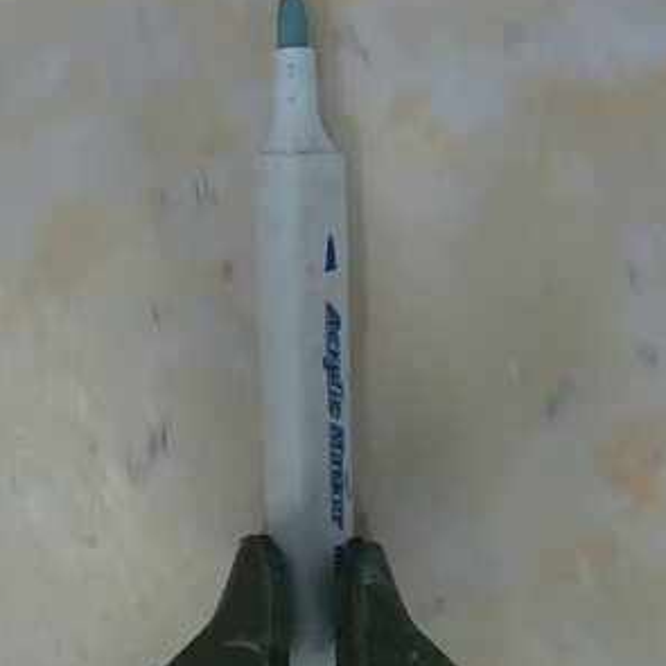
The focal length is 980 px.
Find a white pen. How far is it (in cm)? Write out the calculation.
Location: (301, 163)
Edges: (262, 379), (345, 376)
Apparent span = sqrt((345 - 262)**2 + (379 - 376)**2) = 83 px
Physical span ~ 1.2 cm
Distance from the camera = focal length * physical span / apparent span = 980 * 1.2 / 83 = 14.2 cm
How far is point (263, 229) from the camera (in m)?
0.137
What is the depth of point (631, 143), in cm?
12.9
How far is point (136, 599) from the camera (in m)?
0.160
